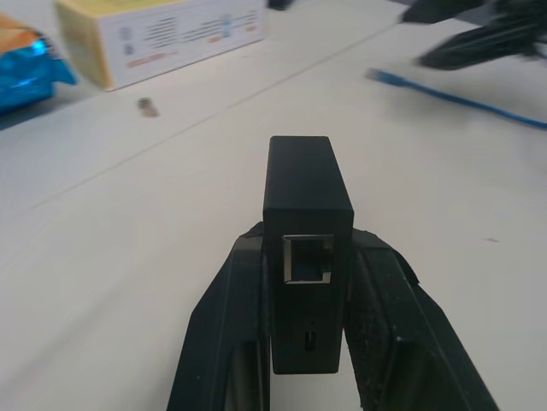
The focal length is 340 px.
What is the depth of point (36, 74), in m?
0.252
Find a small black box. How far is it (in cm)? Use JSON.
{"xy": [307, 225], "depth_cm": 7.4}
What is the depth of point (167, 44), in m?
0.330
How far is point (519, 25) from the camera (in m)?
0.249
